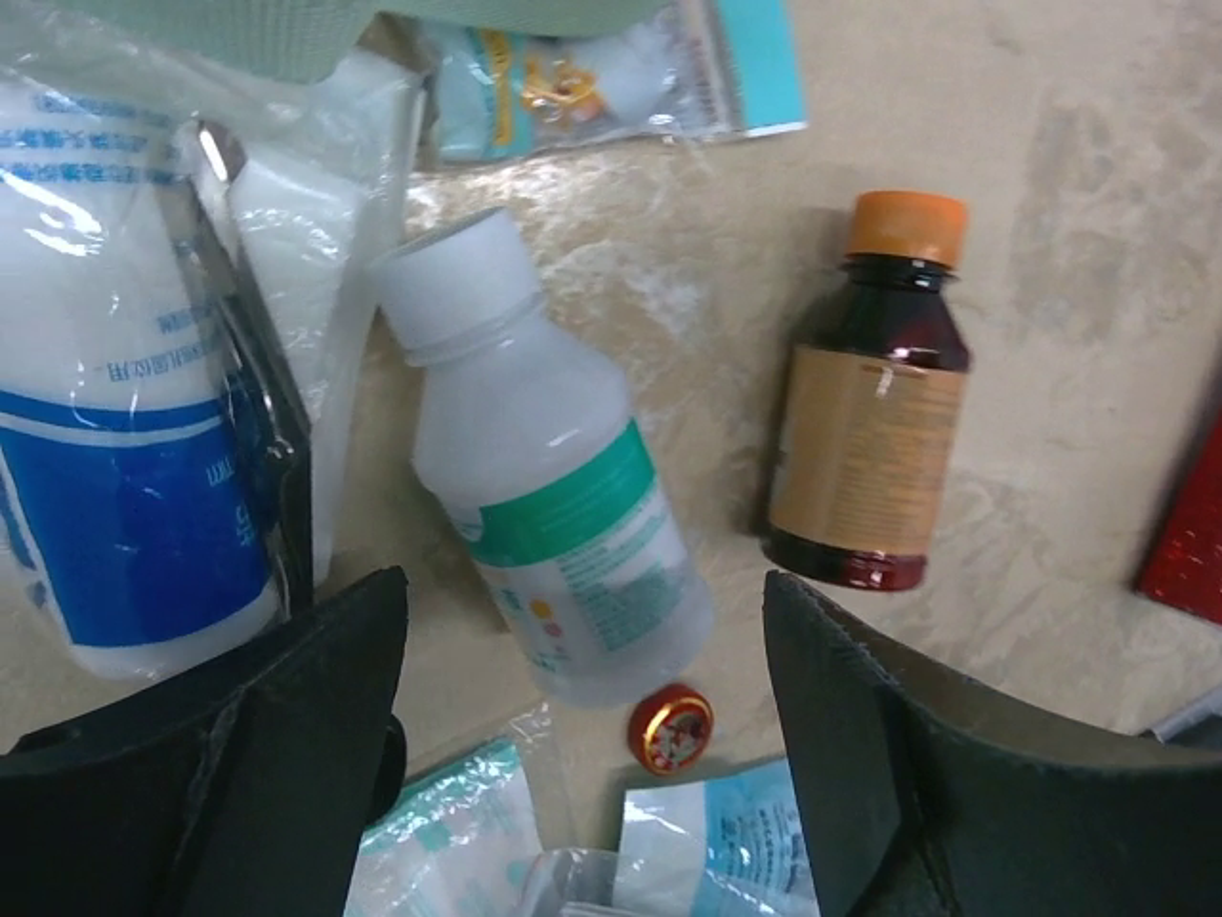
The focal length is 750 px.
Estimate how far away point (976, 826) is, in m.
0.063
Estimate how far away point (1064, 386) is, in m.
0.284
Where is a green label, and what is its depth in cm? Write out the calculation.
Location: (527, 530)
Edges: (476, 558), (650, 459)
Size in pixels = √((650 - 476)² + (558 - 459)²) = 200 px
True size ≈ 3.9 cm
Depth = focal length · true size / size in pixels = 750 · 3.9 / 200 = 14.6 cm
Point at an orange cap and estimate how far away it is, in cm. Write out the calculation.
Location: (909, 224)
Edges: (854, 219), (962, 234)
Size in pixels = √((962 - 854)² + (234 - 219)²) = 109 px
True size ≈ 2.7 cm
Depth = focal length · true size / size in pixels = 750 · 2.7 / 109 = 18.6 cm
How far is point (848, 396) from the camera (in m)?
0.184
